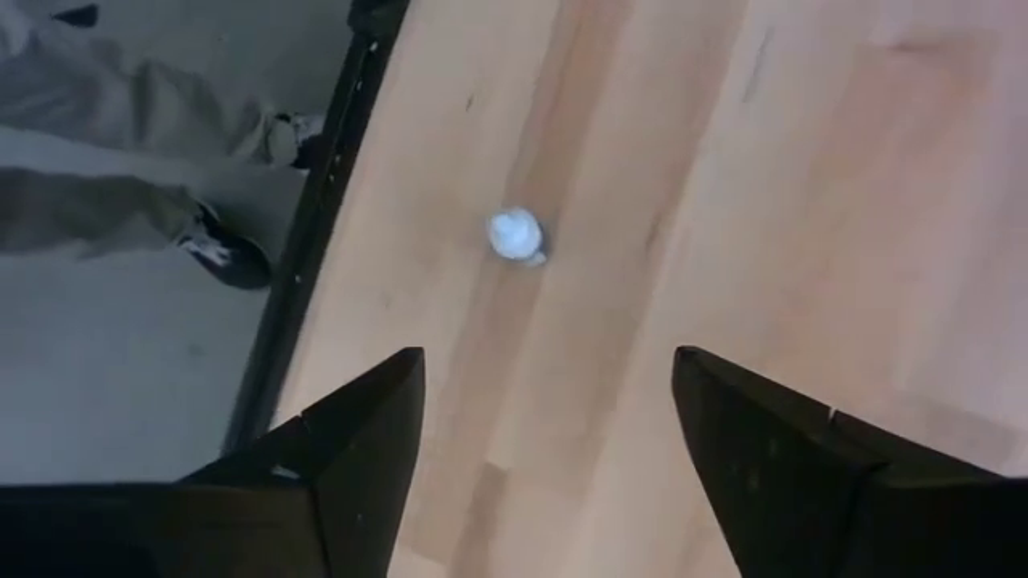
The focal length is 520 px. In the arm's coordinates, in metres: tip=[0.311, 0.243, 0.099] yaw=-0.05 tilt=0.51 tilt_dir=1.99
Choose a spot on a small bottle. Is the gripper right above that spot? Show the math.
Small bottle: pixel (516, 232)
Where the gripper would land: (600, 355)
Offset right in the image ≈ -0.024 m
Offset up in the image ≈ 0.043 m
Image right, in the arm's axes = (cos(yaw), sin(yaw)) = (cos(-0.05), sin(-0.05)) = (0.999, -0.050)
Image up, in the arm's axes = (-sin(yaw), cos(yaw)) = (0.050, 0.999)
Move = offset right · image right + offset up · image up = -0.024 · (0.999, -0.050) + 0.043 · (0.050, 0.999) = (-0.022, 0.044) m
Target = tip + move = (0.311, 0.243) + (-0.022, 0.044) = (0.289, 0.287) m
Length of the move = √((-0.022)² + 0.044²) = 0.049 m
Lined up (within 0.02 m)? 0.049 ≥ 0.02, so no
